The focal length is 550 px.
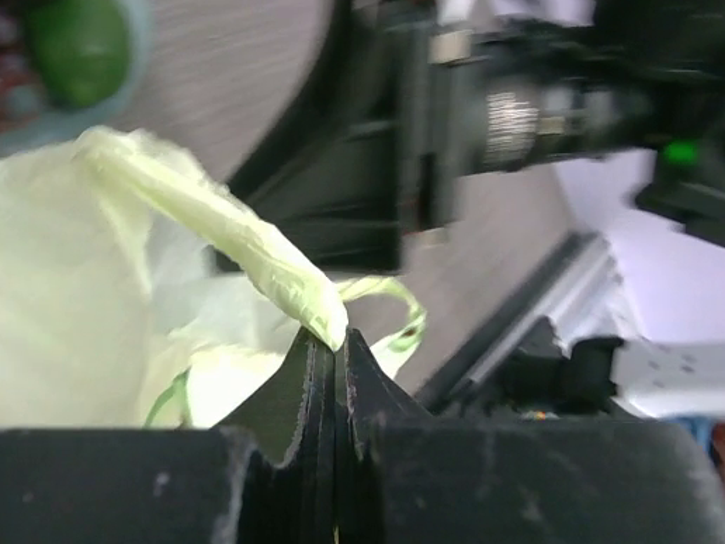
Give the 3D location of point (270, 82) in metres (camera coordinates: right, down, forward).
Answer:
(-0.080, -0.165, 0.476)

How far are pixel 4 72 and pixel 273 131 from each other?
0.163 meters

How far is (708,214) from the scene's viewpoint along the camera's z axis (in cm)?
24.0

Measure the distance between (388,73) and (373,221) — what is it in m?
0.057

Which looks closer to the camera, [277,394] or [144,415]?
[277,394]

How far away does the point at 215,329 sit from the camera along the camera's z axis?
8.99 inches

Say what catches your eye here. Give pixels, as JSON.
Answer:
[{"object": "plastic bag", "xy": [21, 281]}]

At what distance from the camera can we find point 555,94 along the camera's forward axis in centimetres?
22.5

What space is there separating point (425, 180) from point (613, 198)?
678mm

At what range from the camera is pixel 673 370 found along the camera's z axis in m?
0.502

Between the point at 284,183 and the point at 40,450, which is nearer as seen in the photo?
the point at 40,450

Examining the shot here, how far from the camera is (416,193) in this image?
8.65 inches

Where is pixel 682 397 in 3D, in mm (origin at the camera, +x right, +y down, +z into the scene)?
(278, 109, 486)

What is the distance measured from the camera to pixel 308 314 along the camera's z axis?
127 millimetres

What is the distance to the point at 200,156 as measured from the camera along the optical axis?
42.7cm

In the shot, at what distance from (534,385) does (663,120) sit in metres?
0.397

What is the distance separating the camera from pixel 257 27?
473 mm

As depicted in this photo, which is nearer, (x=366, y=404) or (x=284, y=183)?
(x=366, y=404)
